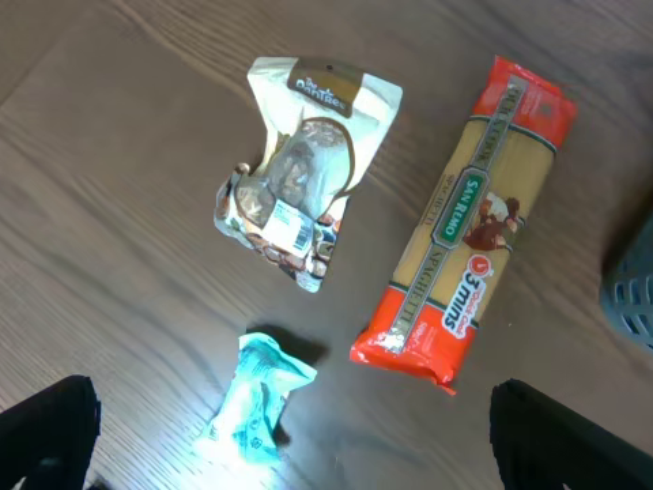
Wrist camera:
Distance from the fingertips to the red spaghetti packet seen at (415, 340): 31.3 centimetres.
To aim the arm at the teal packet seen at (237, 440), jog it 4.7 centimetres to the left and 24.1 centimetres down.
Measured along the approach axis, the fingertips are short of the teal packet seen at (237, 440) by 19.3 centimetres.
